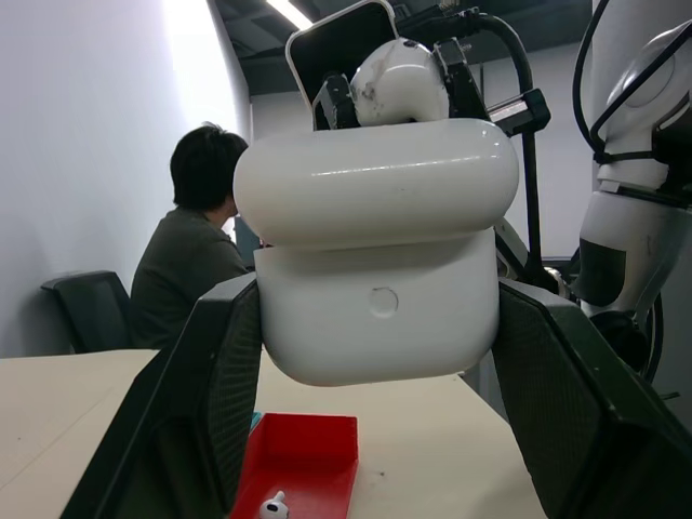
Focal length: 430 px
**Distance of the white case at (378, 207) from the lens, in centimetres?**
The white case at (378, 207) sits about 8 centimetres away.

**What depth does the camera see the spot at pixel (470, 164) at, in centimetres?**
Roughly 7 centimetres from the viewpoint.

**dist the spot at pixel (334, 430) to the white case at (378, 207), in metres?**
It comes to 0.34 metres.

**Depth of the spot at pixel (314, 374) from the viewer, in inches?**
Close to 3 inches.

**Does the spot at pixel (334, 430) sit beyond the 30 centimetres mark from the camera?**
yes

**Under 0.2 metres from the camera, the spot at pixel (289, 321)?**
yes

